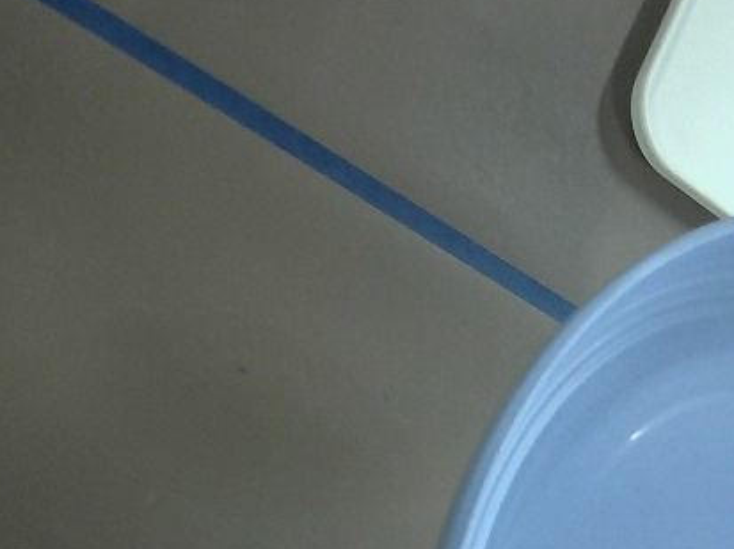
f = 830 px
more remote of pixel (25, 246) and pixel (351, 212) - pixel (351, 212)
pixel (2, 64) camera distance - 26.8 centimetres
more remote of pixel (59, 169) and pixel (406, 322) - pixel (406, 322)
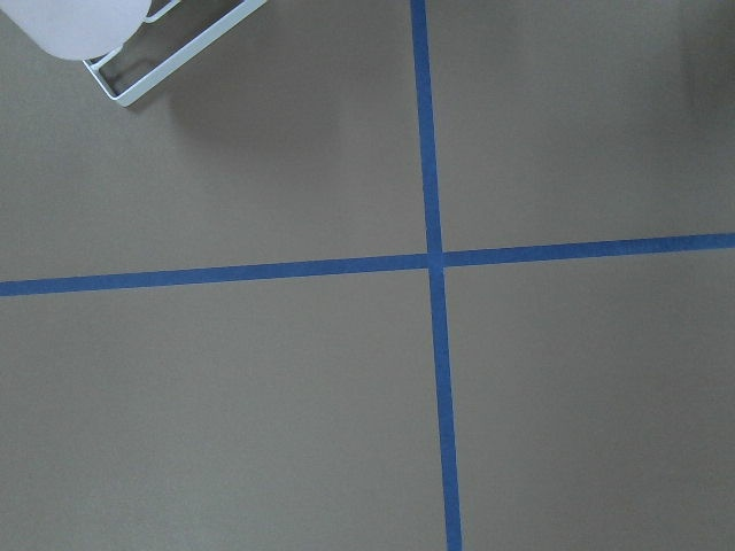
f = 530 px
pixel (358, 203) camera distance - 35.6 centimetres
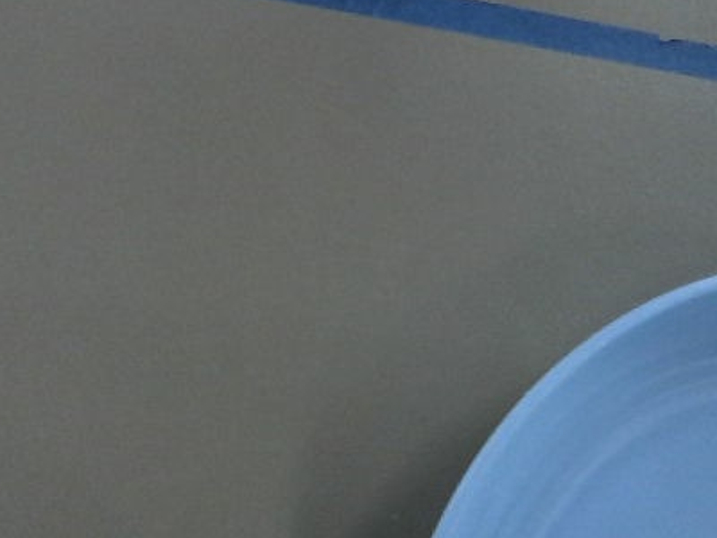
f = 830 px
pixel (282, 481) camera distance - 17.9 centimetres
